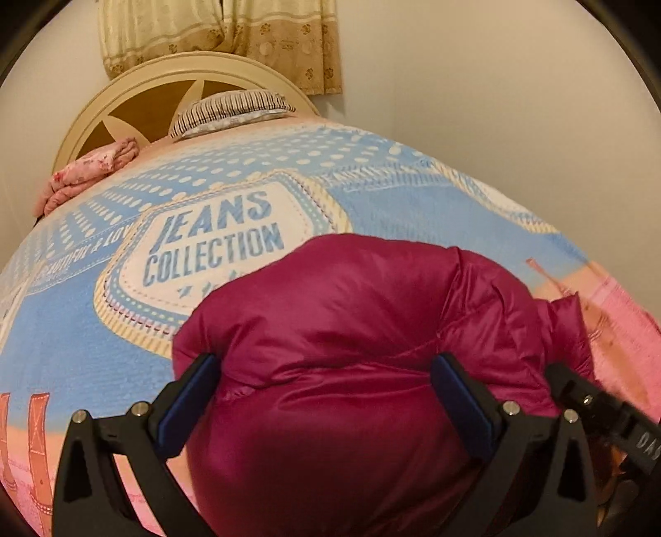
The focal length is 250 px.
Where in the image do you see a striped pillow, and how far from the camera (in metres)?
[231,110], 0.976 metres

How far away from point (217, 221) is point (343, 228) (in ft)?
0.604

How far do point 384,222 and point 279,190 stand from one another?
18.8 centimetres

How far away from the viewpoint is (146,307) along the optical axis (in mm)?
225

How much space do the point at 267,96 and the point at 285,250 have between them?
117.0 cm

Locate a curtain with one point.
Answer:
(218, 37)

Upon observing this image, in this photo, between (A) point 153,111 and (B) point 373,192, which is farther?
(A) point 153,111

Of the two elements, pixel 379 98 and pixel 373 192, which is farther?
pixel 379 98

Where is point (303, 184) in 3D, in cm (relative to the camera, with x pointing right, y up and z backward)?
(-3.2, 16.3, -41.2)

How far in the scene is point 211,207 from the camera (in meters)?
0.378

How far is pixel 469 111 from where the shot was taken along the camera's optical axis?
100.0cm

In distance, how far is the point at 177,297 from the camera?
0.790ft

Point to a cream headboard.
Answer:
[136, 98]

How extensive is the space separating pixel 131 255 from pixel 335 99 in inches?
64.60

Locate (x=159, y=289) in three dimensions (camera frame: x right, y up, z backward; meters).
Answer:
(-0.189, -0.012, -0.248)

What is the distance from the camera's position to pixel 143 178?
1.889 feet

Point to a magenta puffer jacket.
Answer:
(350, 310)

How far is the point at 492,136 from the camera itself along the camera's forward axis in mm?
950

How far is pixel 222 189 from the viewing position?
0.428 m

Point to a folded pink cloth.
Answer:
(91, 168)

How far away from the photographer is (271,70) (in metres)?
1.075

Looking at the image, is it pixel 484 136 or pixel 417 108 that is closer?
pixel 484 136
